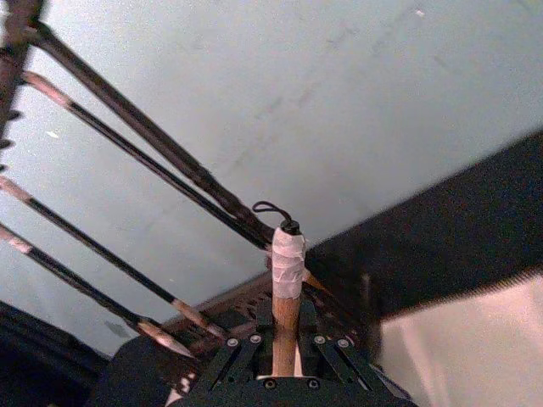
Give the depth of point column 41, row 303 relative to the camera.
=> Roughly 0.83 m from the viewpoint.
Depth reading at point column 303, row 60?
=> Roughly 0.32 m.
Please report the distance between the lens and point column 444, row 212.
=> The depth is 0.32 m.
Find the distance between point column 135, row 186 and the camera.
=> Its depth is about 0.48 m.
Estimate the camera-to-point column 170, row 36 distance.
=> Roughly 0.33 m from the viewpoint.
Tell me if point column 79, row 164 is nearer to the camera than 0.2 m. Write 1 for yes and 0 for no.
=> 0
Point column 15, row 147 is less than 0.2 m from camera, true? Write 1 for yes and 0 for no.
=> 0
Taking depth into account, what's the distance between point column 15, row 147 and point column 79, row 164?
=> Roughly 0.10 m in a straight line.
